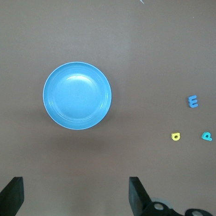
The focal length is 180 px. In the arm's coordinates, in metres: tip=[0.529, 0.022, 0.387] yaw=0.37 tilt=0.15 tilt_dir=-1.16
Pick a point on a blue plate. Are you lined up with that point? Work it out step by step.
Blue plate: pixel (77, 95)
Going straight down, the gripper lands at: (83, 103)
Gap right in the image ≈ -0.017 m
Gap up in the image ≈ 0.024 m
Image right, in the arm's axes = (cos(yaw), sin(yaw)) = (cos(0.37), sin(0.37)) = (0.932, 0.362)
Image up, in the arm's axes = (-sin(yaw), cos(yaw)) = (-0.362, 0.932)
Move = gap right × image right + gap up × image up = -0.017 × (0.932, 0.362) + 0.024 × (-0.362, 0.932) = (-0.025, 0.016) m
Target = tip + move = (0.529, 0.022) + (-0.025, 0.016) = (0.504, 0.038) m
Length of the move = √((-0.025)² + 0.016²) = 0.030 m
Lined up (within 0.02 m)? 0.030 ≥ 0.02, so no
